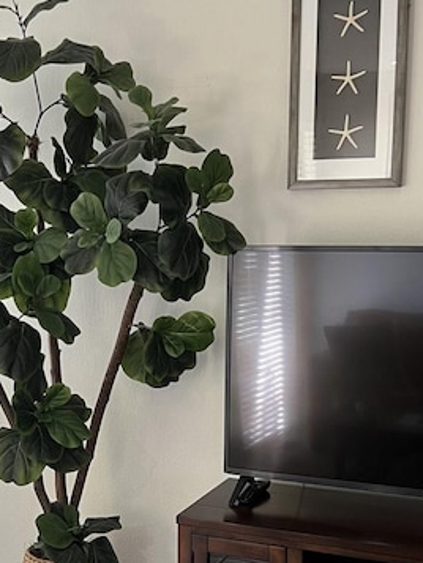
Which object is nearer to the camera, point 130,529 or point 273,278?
point 273,278

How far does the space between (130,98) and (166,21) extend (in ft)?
1.21

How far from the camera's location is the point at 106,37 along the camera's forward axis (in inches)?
129

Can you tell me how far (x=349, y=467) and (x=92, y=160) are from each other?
3.67ft

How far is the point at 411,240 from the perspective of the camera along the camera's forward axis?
2976 mm

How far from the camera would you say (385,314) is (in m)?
2.70

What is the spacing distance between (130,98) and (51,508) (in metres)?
1.22

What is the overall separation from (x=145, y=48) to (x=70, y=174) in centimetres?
58

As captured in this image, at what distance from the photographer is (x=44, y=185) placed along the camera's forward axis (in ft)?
9.34

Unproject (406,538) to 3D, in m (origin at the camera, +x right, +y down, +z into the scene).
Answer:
(0.48, 0.63, 2.52)

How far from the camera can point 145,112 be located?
2.98 m

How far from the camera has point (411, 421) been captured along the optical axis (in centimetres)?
268

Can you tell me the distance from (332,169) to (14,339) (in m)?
1.02

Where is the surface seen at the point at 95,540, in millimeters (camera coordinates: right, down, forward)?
(-345, 774, 2997)

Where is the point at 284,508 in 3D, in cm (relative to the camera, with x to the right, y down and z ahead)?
(20, 62, 278)

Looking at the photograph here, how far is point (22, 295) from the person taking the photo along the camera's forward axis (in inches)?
110

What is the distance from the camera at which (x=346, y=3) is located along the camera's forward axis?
9.80 ft

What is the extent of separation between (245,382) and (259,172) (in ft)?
2.15

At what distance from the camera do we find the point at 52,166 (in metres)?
3.23
